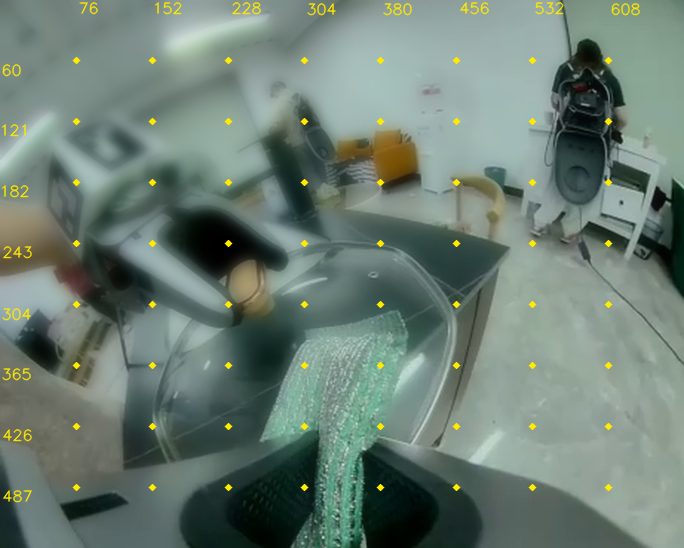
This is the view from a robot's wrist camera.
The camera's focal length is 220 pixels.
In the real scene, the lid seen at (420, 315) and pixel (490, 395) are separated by 0.86 m, point to point.
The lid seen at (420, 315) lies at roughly 0.18 m from the camera.
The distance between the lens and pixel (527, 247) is 1.38 m.
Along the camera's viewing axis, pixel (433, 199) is 2.42 m out.
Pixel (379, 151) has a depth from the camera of 2.70 m.
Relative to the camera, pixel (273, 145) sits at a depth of 0.41 m.
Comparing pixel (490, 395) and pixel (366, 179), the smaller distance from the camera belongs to pixel (490, 395).
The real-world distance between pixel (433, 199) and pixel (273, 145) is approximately 2.39 m.
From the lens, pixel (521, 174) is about 1.94 m away.
